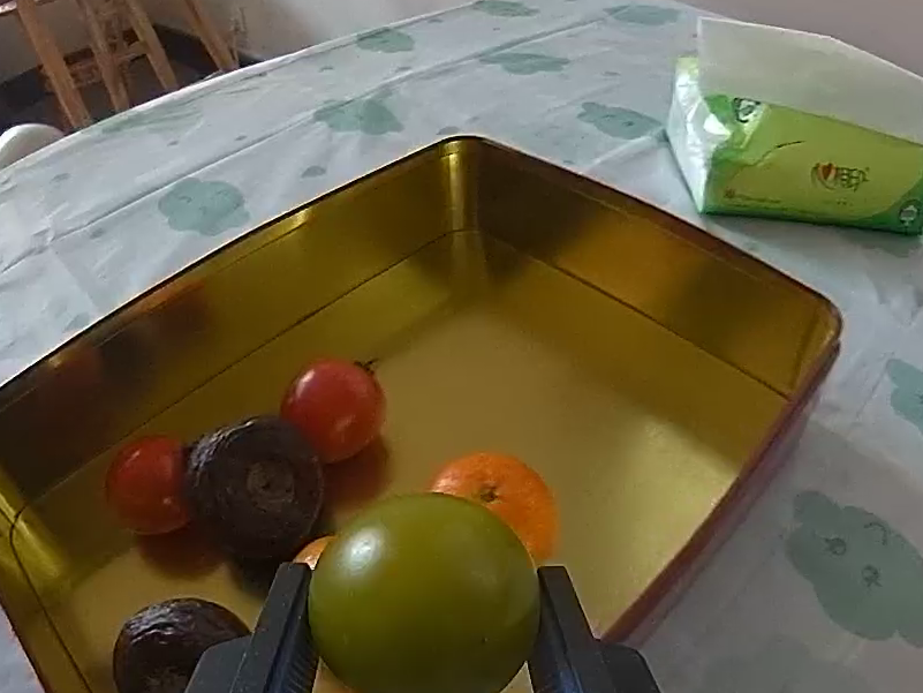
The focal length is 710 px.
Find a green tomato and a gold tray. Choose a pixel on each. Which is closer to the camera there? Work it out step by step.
Green tomato: at (425, 588), depth ≈ 9.6 cm
Gold tray: at (534, 313), depth ≈ 27.5 cm
Comparison: 9.6 < 27.5
Closer to the camera: green tomato
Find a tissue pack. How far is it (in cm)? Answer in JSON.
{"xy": [796, 126], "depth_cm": 28.1}
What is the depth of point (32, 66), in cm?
232.5
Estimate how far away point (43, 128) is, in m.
1.289
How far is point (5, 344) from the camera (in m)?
0.289
